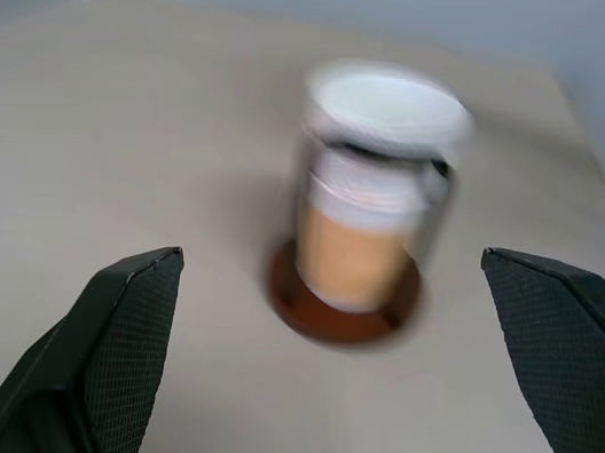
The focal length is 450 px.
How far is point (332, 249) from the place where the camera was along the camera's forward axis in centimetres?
23.2

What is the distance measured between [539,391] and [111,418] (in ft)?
0.24

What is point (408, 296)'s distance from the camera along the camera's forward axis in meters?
0.28

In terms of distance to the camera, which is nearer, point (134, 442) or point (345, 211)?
point (134, 442)

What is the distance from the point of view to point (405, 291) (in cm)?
28.0

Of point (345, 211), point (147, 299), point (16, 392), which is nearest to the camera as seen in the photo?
point (16, 392)

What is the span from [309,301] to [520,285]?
18.5cm

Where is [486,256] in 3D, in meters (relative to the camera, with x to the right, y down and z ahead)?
(0.042, 0.007, 0.105)

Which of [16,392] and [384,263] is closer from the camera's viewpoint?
[16,392]

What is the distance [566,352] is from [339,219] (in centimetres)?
14.5

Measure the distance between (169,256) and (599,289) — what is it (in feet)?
0.26

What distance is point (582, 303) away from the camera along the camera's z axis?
0.239ft

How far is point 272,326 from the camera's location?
266 mm

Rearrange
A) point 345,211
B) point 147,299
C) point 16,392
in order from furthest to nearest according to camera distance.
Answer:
point 345,211 → point 147,299 → point 16,392

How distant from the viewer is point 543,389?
8.1 centimetres

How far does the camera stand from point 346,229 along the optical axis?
0.22 metres

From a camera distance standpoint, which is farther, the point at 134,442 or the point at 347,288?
the point at 347,288

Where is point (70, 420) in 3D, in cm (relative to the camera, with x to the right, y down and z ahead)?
(-3.1, 2.6, 5.8)

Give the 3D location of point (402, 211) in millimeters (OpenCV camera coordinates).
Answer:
(46, -7, 210)

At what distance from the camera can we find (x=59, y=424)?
57mm

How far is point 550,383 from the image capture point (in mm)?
80

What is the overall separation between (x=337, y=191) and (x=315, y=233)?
0.03 metres
